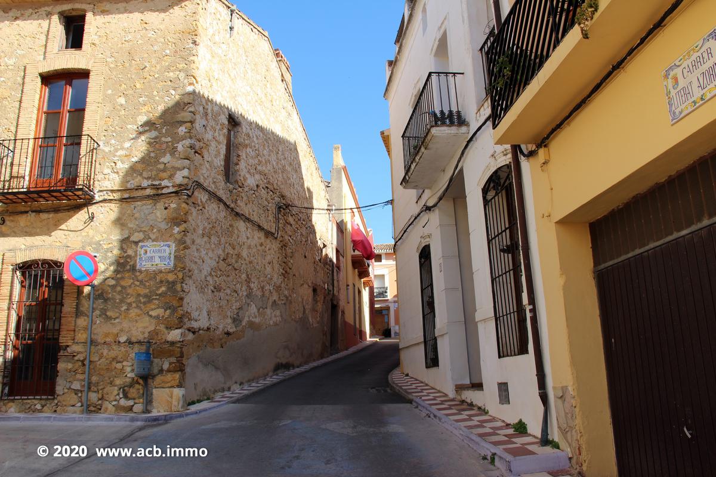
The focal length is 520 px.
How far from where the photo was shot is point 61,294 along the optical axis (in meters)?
9.23

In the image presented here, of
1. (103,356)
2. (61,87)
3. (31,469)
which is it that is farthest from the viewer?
(61,87)

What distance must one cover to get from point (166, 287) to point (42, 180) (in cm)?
342

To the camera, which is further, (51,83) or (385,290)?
(385,290)

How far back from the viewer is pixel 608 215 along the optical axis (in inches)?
196

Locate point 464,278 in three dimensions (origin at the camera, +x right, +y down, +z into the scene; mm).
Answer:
(1898, 707, 9336)

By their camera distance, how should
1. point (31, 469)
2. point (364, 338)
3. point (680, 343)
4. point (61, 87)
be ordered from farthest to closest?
point (364, 338), point (61, 87), point (31, 469), point (680, 343)

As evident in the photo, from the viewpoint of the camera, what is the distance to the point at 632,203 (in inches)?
180

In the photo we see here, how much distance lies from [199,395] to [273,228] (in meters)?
5.69

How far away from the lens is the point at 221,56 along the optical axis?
1105 centimetres

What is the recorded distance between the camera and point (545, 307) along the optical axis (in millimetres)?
5488

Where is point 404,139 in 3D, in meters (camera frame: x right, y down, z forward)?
(0.96, -2.06, 10.92)

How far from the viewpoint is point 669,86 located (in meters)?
3.54

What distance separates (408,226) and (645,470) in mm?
8637

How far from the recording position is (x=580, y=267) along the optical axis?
5.22 meters

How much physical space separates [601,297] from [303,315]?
40.8 feet

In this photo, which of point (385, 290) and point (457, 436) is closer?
point (457, 436)

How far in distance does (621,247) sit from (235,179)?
8.52 m

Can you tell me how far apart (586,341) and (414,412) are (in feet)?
12.1

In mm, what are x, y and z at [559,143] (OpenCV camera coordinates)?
(2000, -939, 5203)

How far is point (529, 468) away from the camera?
473 cm

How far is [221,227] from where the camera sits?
10.5 m

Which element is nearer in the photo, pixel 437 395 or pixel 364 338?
pixel 437 395
